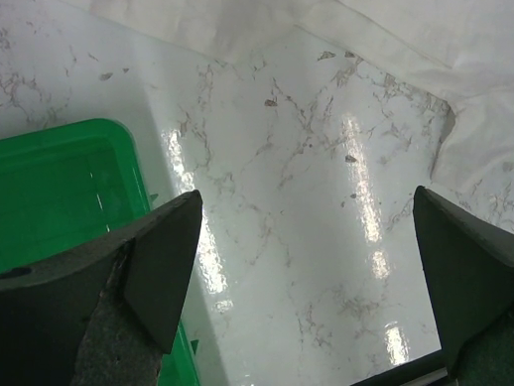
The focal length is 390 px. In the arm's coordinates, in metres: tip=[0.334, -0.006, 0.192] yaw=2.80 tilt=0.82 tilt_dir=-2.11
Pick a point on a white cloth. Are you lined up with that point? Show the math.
White cloth: pixel (488, 8)
Going straight down, the gripper lands at: (263, 155)
Offset right in the image ≈ 0.210 m
Offset up in the image ≈ 0.132 m
Image right, in the arm's axes = (cos(yaw), sin(yaw)) = (cos(2.80), sin(2.80)) = (-0.942, 0.335)
Image up, in the arm's axes = (-sin(yaw), cos(yaw)) = (-0.335, -0.942)
Move = offset right · image right + offset up · image up = 0.210 · (-0.942, 0.335) + 0.132 · (-0.335, -0.942) = (-0.242, -0.054) m
New position = tip + move = (0.334, -0.006) + (-0.242, -0.054) = (0.092, -0.060) m
Distance to move = √((-0.242)² + (-0.054)²) = 0.248 m
Lined up (within 0.02 m)? 0.248 ≥ 0.02, so no
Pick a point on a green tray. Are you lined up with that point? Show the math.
Green tray: pixel (64, 185)
Going straight down, the gripper lands at: (263, 155)
Offset right in the image ≈ -0.151 m
Offset up in the image ≈ -0.018 m
Image right, in the arm's axes = (cos(yaw), sin(yaw)) = (cos(2.80), sin(2.80)) = (-0.942, 0.335)
Image up, in the arm's axes = (-sin(yaw), cos(yaw)) = (-0.335, -0.942)
Move = offset right · image right + offset up · image up = -0.151 · (-0.942, 0.335) + (-0.018) · (-0.335, -0.942) = (0.148, -0.034) m
New position = tip + move = (0.334, -0.006) + (0.148, -0.034) = (0.482, -0.040) m
Distance to move = √(0.148² + (-0.034)²) = 0.152 m
Lined up (within 0.02 m)? 0.152 ≥ 0.02, so no
